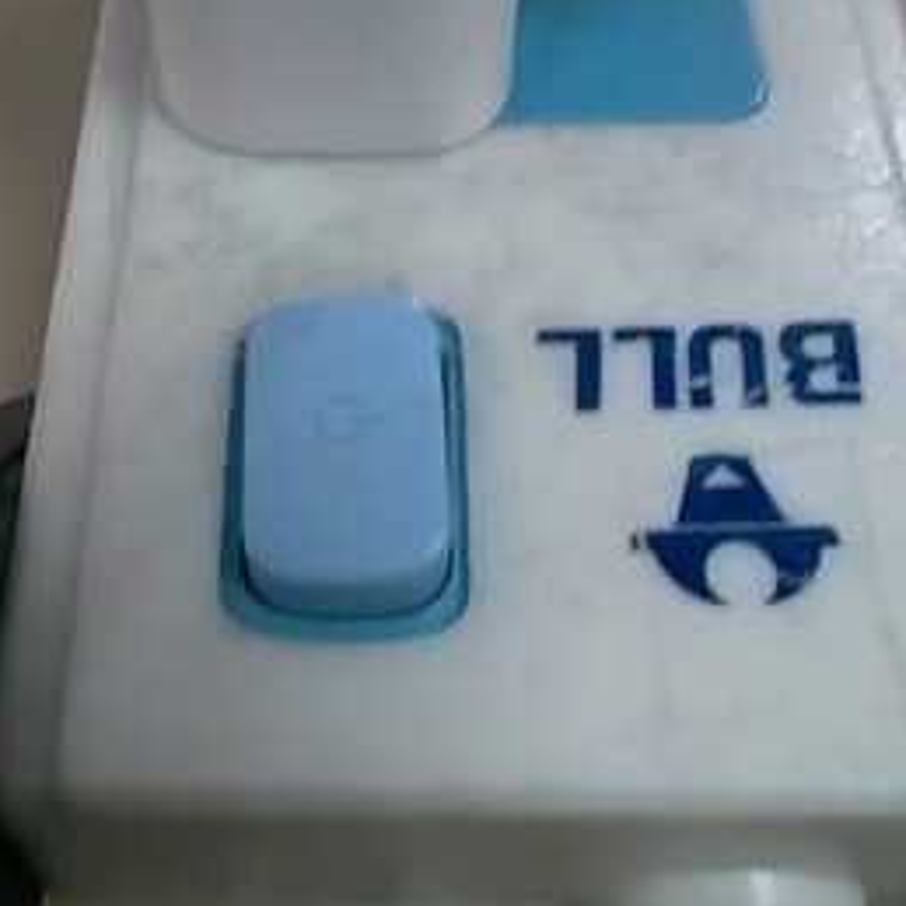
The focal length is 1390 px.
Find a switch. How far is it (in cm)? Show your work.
Location: (344, 463)
Endpoints: (344, 295), (344, 634)
Size in the image = 634 - 295 = 339 px
Physical size: about 1.9 cm
Depth = focal length * physical size / size in the image = 1390 * 1.9 / 339 = 7.8 cm
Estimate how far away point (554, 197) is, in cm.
8.8
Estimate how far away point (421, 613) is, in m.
0.07
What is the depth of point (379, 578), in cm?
7.0
